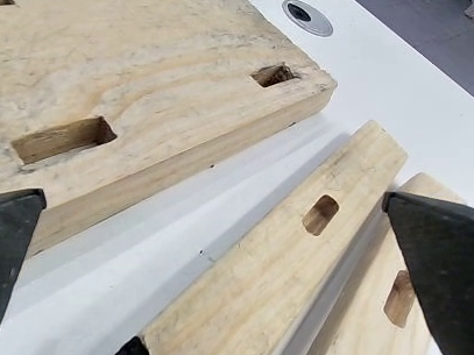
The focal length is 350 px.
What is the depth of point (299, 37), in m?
0.320
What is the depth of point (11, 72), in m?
0.140
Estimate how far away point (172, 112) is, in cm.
16.2
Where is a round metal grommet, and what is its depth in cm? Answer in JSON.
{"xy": [302, 14], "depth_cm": 35.4}
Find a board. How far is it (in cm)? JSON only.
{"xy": [92, 87], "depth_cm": 15.2}
